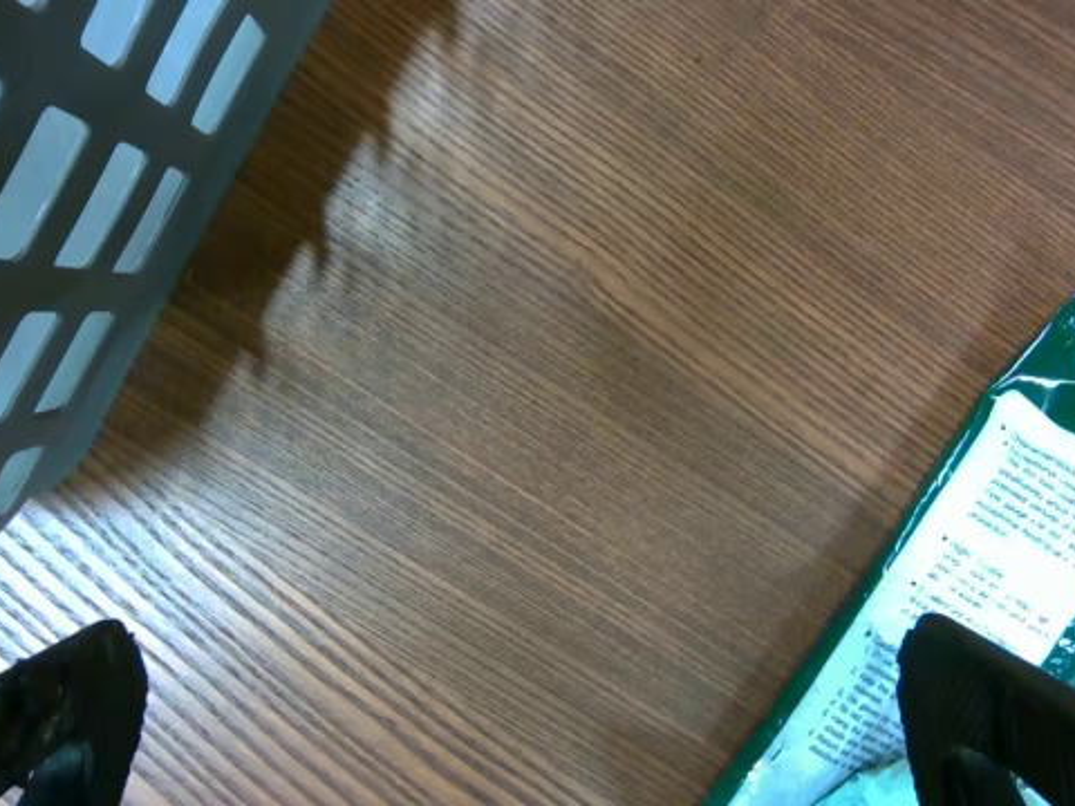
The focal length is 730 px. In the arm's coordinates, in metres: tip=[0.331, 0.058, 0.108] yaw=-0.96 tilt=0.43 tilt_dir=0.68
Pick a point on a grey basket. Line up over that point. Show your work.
Grey basket: at (7, 202)
Spot straight below the gripper: (535, 508)
Error right in the picture ~ -0.094 m
Error up in the picture ~ 0.068 m
Picture right, in the arm's axes = (cos(yaw), sin(yaw)) = (cos(-0.96), sin(-0.96)) = (0.574, -0.819)
Picture up, in the arm's axes = (-sin(yaw), cos(yaw)) = (0.819, 0.574)
Move = error right * picture right + error up * picture up = -0.094 * (0.574, -0.819) + 0.068 * (0.819, 0.574) = (0.002, 0.116) m
New position = tip + move = (0.331, 0.058) + (0.002, 0.116) = (0.333, 0.174) m
Distance to move = sqrt(0.002**2 + 0.116**2) = 0.116 m
Already lined up (within 0.02 m)? 0.116 >= 0.02, so no
